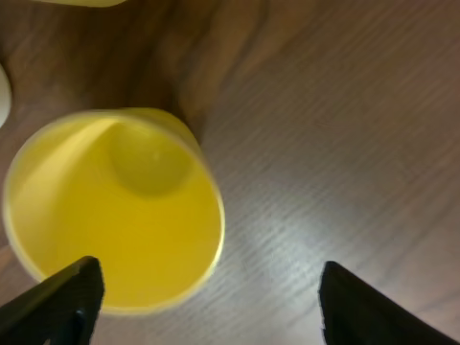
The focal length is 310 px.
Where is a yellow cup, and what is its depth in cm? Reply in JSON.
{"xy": [112, 199], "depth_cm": 17.9}
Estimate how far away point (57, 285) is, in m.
0.071
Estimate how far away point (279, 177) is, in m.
0.192
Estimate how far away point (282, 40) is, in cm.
16.6
